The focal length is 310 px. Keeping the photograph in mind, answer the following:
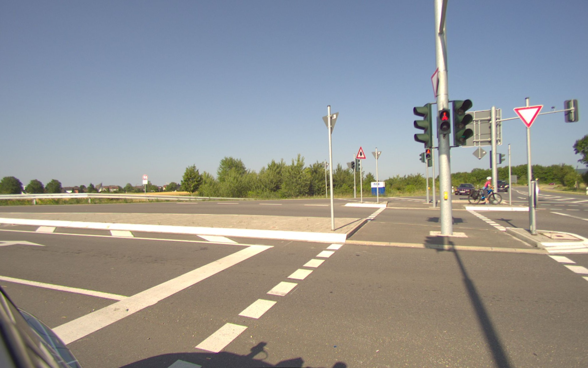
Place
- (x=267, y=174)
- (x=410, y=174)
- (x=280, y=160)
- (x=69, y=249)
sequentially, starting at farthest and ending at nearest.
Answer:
(x=410, y=174)
(x=280, y=160)
(x=267, y=174)
(x=69, y=249)

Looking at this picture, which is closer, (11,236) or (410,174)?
(11,236)

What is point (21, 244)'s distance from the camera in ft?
26.0

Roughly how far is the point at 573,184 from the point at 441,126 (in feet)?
329

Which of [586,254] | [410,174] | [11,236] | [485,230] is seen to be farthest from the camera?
[410,174]

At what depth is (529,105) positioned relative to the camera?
7578 mm

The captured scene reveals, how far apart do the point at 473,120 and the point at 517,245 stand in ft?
10.1

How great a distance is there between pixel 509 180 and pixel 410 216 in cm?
779

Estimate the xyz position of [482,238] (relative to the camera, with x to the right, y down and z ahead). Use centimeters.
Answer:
(454, 127, 719)

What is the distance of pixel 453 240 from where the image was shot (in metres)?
7.07

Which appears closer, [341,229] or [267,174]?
[341,229]

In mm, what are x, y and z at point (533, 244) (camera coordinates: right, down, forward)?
(5181, 1275, 6475)

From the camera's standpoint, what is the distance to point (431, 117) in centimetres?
803

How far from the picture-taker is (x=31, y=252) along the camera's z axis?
22.5 feet

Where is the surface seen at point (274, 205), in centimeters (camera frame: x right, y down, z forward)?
(-95, 137, 1930)

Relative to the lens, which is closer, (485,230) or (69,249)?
(69,249)

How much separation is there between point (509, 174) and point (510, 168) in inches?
12.2

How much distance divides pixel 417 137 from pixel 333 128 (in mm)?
2338

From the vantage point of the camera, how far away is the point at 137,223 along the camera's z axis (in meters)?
10.5

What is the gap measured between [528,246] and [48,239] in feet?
39.1

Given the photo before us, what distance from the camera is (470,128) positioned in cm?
765

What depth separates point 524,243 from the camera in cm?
660

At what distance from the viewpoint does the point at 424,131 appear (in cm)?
812
